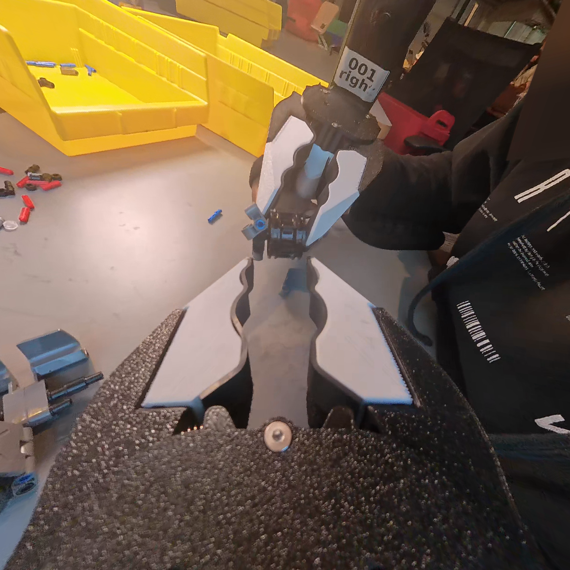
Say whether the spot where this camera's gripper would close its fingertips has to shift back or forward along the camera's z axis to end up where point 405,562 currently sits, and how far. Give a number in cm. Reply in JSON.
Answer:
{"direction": "back", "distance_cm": 11.5}

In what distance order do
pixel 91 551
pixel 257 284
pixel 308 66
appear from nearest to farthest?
pixel 91 551 → pixel 257 284 → pixel 308 66

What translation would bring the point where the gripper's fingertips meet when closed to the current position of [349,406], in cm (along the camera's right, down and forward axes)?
(1.8, 4.8, -8.7)

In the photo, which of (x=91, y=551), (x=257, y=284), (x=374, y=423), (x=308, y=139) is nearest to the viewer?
(x=91, y=551)

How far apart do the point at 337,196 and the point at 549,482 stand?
0.728 ft

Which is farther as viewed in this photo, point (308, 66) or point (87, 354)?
point (308, 66)

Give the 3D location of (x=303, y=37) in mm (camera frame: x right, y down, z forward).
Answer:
(186, -2524, 2437)

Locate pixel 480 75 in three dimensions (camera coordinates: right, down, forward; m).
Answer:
(0.756, -0.808, 0.924)

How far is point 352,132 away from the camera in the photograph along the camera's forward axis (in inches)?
7.69

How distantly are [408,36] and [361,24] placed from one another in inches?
1.30

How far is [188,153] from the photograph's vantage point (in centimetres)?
35.2

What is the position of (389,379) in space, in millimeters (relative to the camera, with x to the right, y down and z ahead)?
(30, 27, 68)

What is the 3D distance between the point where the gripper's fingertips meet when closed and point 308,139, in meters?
0.102

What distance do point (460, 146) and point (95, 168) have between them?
1.515 feet

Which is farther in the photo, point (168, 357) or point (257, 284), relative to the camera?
point (257, 284)

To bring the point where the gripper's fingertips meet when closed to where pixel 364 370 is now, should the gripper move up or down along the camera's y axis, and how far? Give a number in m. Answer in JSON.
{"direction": "down", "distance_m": 0.040}

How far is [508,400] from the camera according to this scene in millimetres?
177

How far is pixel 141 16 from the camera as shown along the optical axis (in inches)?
14.94

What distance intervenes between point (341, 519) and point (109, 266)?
0.230 m

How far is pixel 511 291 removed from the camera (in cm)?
19.5

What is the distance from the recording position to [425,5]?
0.145 metres

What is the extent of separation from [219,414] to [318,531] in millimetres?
30

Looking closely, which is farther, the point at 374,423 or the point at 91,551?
the point at 374,423

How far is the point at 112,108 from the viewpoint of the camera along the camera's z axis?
26.0 centimetres

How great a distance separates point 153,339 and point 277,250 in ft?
0.284

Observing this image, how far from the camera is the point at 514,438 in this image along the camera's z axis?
166mm

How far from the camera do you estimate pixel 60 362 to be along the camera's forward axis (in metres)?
0.139
